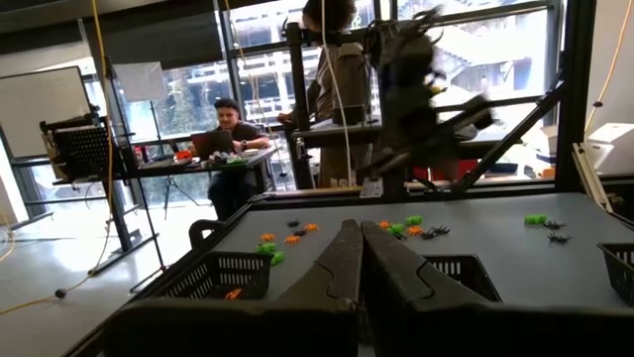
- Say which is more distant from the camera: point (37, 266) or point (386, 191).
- Point (37, 266).
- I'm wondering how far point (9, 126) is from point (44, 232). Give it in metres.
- About 1.59 meters.
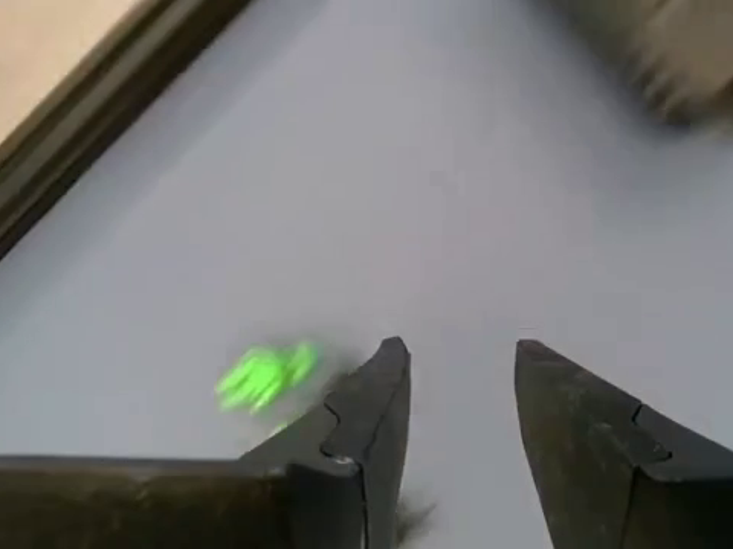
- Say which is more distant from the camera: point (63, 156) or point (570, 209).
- Point (63, 156).
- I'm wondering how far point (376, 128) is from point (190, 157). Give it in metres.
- About 0.08 meters.
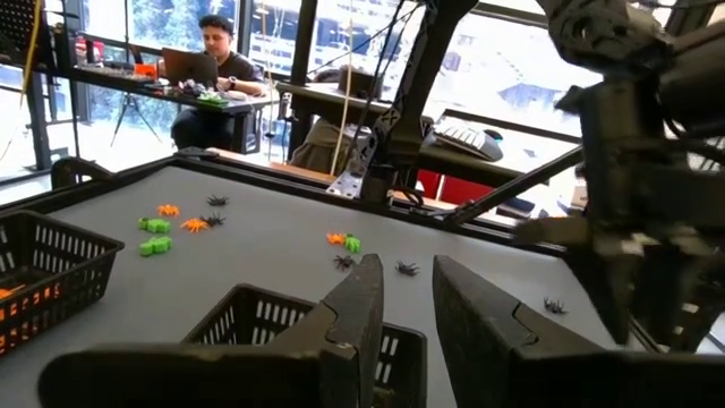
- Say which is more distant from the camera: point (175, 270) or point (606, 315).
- Point (175, 270).
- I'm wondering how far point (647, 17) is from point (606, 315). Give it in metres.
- About 0.24 meters.
